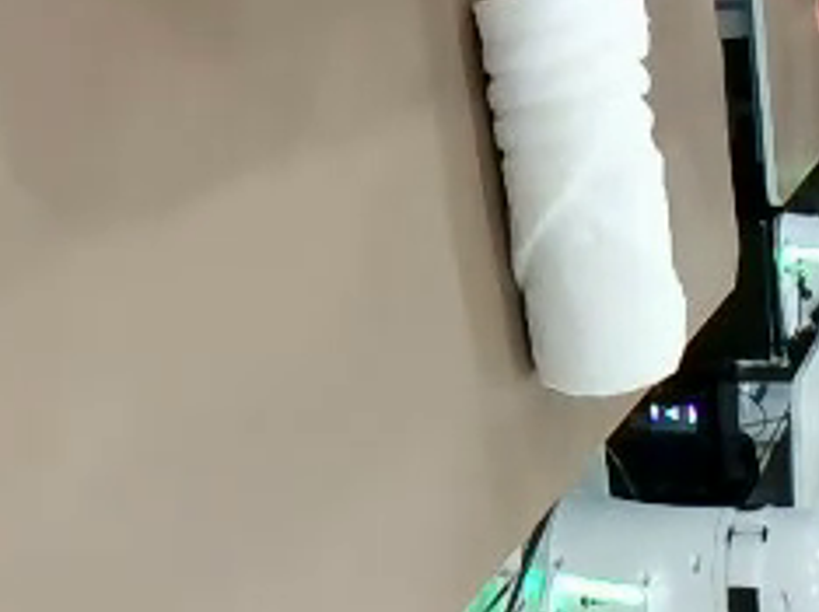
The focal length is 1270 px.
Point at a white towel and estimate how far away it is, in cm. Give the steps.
Position in the image: (568, 180)
Opposite edges: (507, 195), (663, 173)
Size in pixels = √((663 − 507)² + (195 − 173)²) = 158 px
Physical size ≈ 7.8 cm
Distance from the camera = focal length × physical size ÷ size in pixels = 1270 × 7.8 ÷ 158 = 62.7 cm
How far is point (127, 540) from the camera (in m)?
0.36
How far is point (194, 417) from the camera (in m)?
0.40
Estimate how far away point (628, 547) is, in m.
1.06
